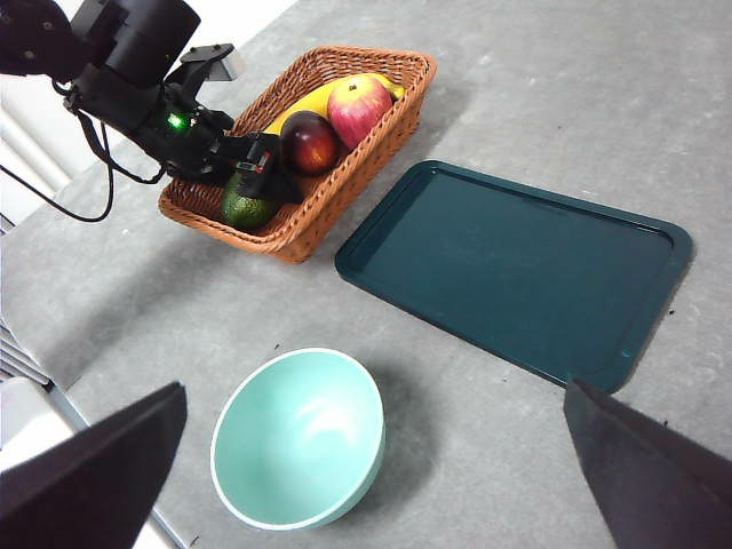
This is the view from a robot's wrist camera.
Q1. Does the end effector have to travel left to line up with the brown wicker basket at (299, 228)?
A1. Yes.

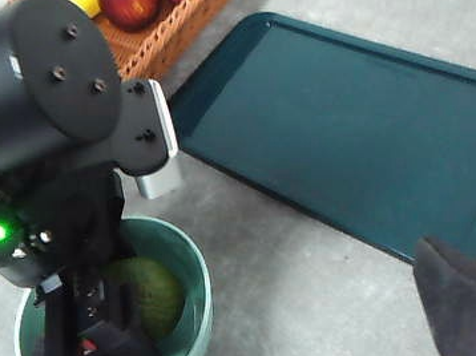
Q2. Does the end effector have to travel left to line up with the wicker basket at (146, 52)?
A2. Yes.

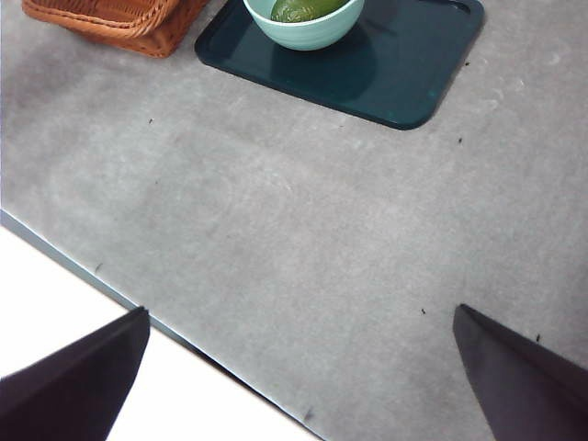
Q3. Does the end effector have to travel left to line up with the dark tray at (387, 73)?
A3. No.

